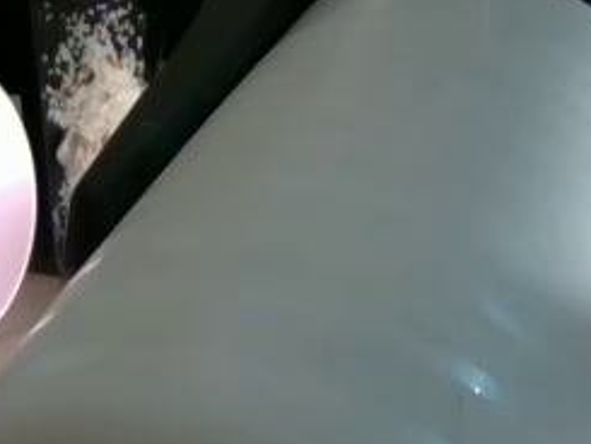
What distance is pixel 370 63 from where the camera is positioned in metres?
0.088

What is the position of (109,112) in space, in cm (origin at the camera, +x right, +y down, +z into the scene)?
(-12.9, -7.8, 57.4)

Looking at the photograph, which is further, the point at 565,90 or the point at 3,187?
the point at 3,187

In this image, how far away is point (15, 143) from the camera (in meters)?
0.387

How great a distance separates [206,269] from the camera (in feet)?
0.214

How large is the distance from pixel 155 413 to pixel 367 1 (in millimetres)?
67

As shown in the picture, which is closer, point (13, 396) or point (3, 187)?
point (13, 396)

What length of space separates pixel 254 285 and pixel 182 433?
14mm

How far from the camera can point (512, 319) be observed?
0.204 feet

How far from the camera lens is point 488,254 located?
6.6 centimetres

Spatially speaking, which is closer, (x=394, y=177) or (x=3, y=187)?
(x=394, y=177)

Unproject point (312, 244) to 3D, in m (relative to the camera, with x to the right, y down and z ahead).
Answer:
(0.002, 0.002, 0.065)

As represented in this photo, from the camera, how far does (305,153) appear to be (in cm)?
7.7

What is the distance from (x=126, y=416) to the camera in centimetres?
5.3

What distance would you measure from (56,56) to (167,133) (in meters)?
0.433

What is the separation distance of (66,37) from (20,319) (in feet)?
0.588

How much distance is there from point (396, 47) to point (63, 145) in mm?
447

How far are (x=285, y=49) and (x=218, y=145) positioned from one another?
0.023 meters

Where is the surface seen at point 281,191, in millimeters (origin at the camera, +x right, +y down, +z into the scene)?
(-1, -3, 72)

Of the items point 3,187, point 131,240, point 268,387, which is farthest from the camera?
point 3,187

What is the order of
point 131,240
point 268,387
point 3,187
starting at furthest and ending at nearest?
1. point 3,187
2. point 131,240
3. point 268,387

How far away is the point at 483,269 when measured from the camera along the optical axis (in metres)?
0.065

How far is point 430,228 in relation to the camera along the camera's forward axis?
66mm
